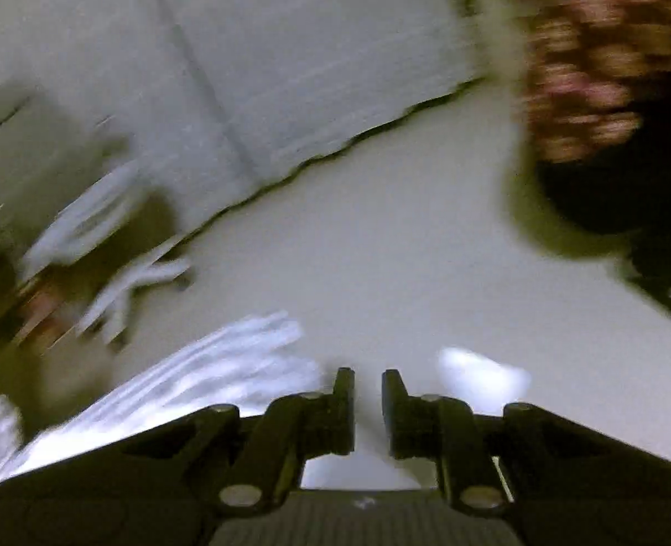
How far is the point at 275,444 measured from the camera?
0.074 m

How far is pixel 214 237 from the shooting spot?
5.430 feet

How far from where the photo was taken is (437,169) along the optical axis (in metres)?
1.332

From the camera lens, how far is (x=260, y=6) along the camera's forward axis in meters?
1.368

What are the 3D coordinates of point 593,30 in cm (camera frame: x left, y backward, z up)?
(-36.0, -42.6, 34.9)

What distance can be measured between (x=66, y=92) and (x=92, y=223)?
724 mm

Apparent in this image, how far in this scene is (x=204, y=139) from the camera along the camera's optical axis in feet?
5.187

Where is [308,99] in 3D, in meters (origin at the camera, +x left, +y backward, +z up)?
(0.116, -1.598, 0.713)

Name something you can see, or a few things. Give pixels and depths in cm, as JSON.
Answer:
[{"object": "pale floor", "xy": [415, 254], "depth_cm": 103.7}]

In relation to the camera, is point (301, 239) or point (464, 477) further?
point (301, 239)

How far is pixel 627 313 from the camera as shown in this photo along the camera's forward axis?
2.031 feet

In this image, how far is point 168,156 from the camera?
1.577 m

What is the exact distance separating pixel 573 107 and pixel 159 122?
1516 mm

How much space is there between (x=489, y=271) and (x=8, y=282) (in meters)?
1.926

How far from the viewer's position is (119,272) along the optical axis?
1.470 meters

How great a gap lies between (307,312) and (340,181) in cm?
70.3

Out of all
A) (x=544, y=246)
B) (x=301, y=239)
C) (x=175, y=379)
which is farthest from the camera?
(x=301, y=239)

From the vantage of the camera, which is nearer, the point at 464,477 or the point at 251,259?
the point at 464,477
